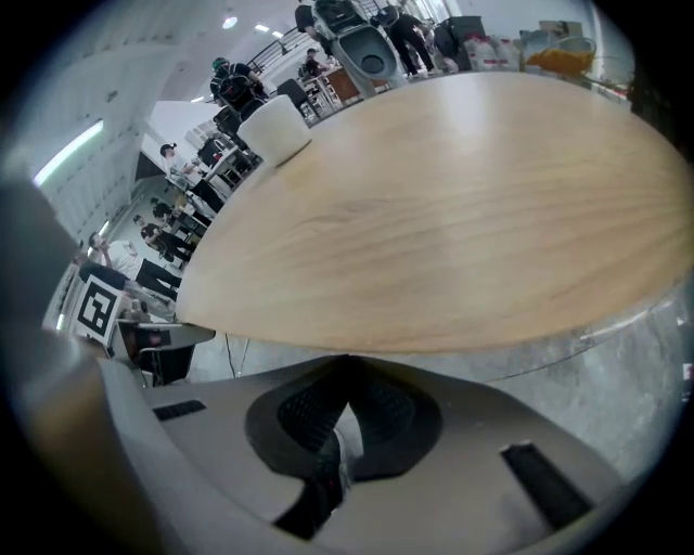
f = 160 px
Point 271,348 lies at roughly 65.6cm from the camera.
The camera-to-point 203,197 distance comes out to 211.3cm.
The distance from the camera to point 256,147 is 21.2cm.
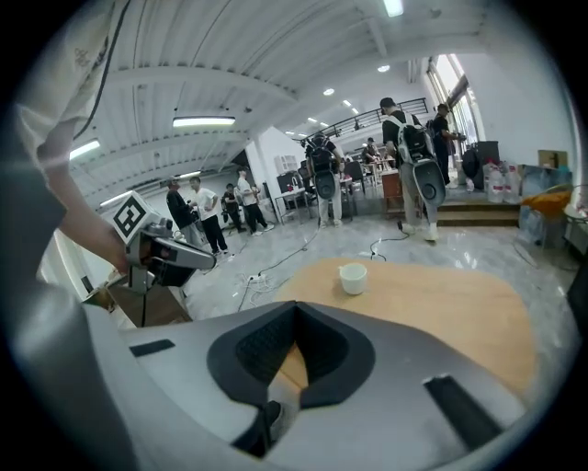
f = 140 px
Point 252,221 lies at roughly 356.6cm from the camera.
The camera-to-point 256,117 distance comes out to 300.0cm.
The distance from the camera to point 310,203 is 385.7cm.
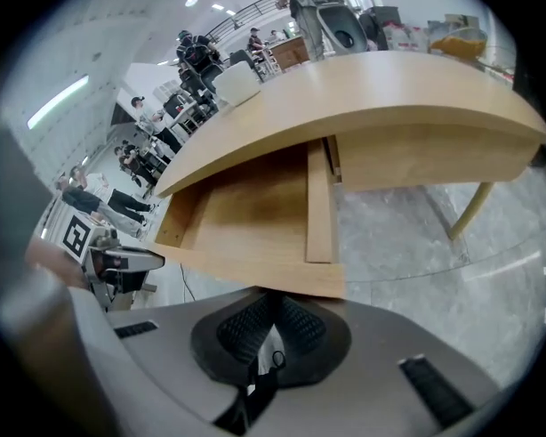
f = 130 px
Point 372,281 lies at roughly 33.8cm from the camera.
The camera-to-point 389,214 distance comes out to 39.0cm.
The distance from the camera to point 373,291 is 32.6cm.
